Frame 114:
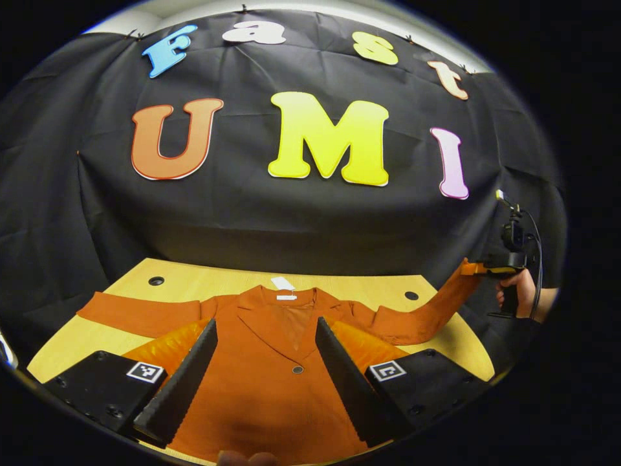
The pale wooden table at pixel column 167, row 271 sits 0.541 meters from the camera.
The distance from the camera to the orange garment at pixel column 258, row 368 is 0.253 meters.
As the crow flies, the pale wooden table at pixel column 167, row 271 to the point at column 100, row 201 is 0.406 meters.
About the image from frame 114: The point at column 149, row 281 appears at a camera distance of 0.466 meters.
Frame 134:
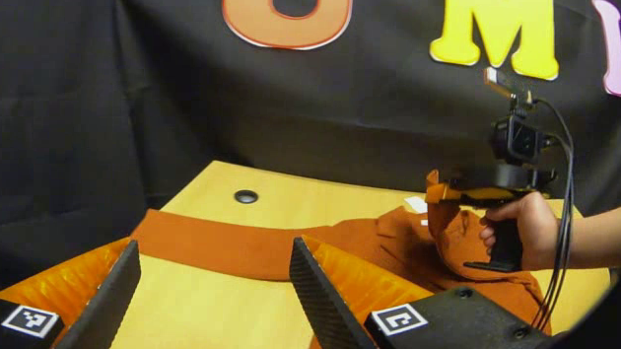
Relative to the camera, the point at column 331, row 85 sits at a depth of 0.596 meters.
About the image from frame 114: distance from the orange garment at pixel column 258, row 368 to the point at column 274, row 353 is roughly 0.046 meters
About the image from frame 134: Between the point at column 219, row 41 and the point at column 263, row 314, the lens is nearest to the point at column 263, row 314.
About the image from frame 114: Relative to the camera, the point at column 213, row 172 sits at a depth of 0.483 meters.
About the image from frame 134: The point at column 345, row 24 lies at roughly 0.540 meters from the camera.
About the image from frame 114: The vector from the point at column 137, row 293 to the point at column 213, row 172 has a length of 0.446 meters.
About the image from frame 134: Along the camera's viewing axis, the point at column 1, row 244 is 0.465 meters out.
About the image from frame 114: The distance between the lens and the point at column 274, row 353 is 0.292 meters.
